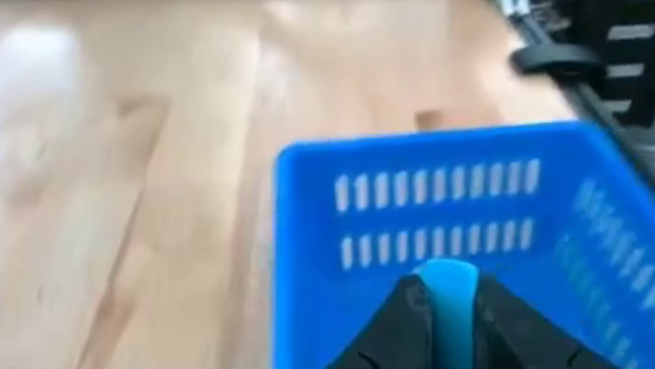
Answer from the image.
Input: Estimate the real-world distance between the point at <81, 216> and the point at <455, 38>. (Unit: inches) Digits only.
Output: 10.3
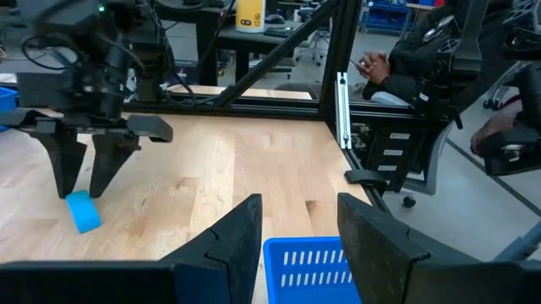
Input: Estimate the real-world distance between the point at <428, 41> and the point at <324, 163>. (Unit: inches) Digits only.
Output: 36.6
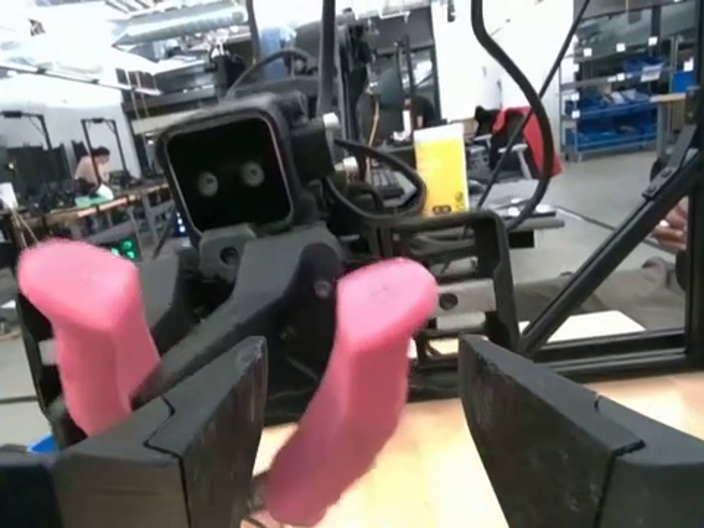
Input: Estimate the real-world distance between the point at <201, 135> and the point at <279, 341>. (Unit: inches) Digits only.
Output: 3.2
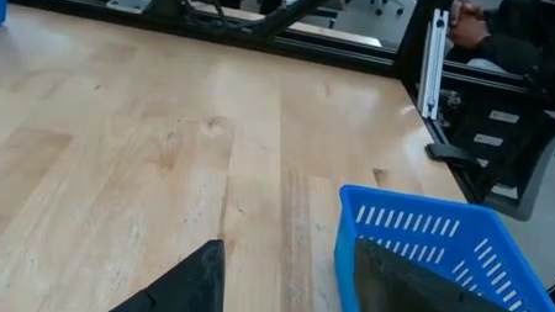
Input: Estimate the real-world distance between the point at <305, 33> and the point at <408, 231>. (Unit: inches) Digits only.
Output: 16.2
